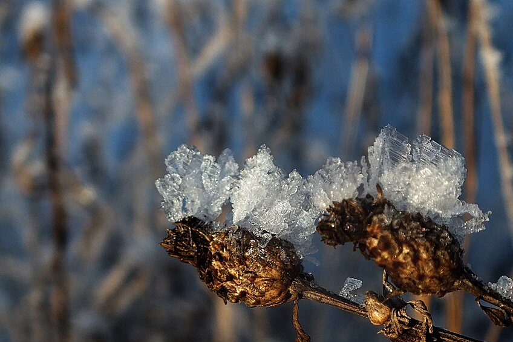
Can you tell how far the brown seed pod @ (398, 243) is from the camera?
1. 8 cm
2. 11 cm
2
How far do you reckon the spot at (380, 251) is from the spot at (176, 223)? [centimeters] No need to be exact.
3 cm
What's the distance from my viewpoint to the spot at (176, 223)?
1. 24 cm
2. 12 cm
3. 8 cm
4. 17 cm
2
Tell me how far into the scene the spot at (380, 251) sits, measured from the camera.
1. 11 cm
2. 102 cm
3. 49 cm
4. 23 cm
1
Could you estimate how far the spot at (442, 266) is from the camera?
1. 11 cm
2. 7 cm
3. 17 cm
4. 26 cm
1
